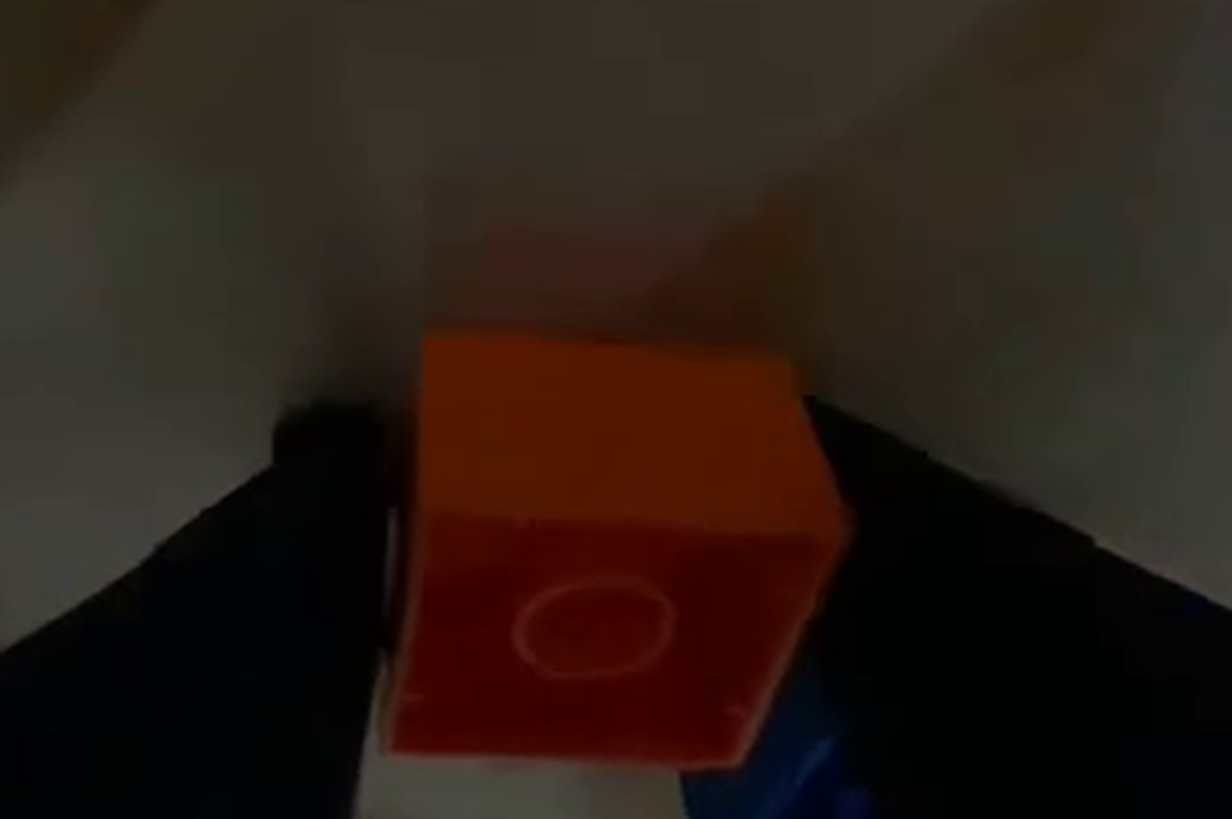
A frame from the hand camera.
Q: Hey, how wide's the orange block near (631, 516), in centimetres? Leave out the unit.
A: 3.1
